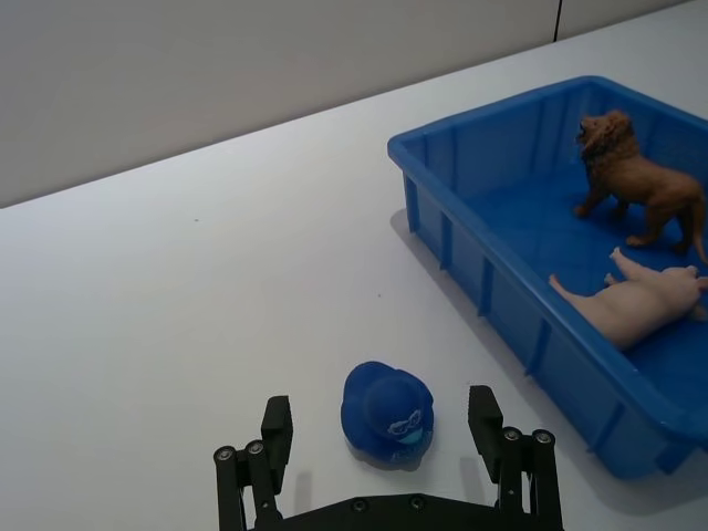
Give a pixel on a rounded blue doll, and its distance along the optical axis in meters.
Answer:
(386, 410), 0.190 meters

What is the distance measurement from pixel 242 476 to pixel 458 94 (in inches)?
18.10

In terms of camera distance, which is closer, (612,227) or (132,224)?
(612,227)

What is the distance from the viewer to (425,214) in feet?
0.981

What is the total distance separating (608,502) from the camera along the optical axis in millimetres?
188

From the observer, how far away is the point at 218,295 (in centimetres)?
31.5

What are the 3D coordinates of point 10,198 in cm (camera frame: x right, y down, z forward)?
(-36.0, -6.3, 45.0)

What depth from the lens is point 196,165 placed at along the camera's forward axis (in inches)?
17.95

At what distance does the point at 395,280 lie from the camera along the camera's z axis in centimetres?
30.3

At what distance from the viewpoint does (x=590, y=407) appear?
18.8 centimetres

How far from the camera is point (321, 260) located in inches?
12.88

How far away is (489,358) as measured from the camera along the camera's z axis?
247 millimetres

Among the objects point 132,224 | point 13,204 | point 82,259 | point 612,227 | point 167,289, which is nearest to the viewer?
point 612,227

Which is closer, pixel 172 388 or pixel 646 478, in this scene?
pixel 646 478

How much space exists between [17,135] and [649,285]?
1.770ft

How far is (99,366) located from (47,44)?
0.305m

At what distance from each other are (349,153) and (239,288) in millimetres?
189

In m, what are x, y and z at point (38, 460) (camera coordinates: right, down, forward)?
(-0.177, 0.112, 0.240)
